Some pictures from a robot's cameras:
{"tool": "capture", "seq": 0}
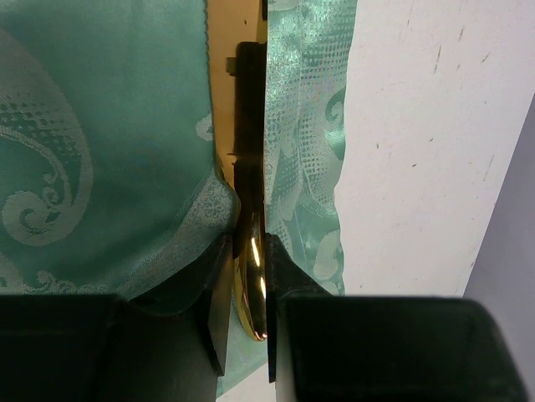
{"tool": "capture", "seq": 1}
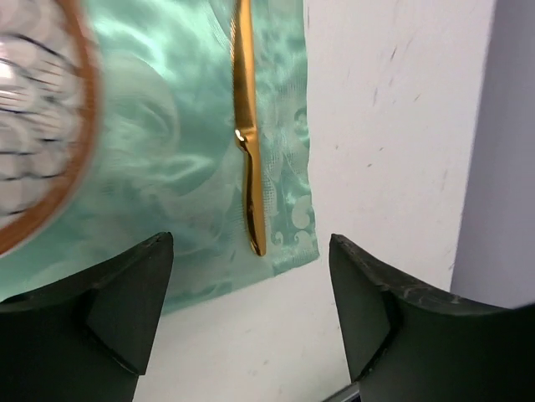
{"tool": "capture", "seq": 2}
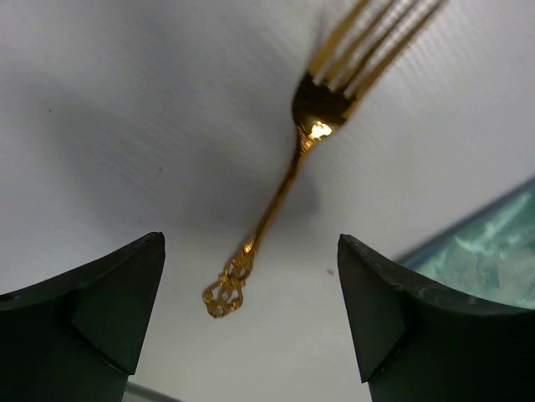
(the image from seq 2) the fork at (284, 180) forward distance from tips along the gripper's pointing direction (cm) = 2.6
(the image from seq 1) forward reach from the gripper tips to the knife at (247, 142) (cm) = 11.8
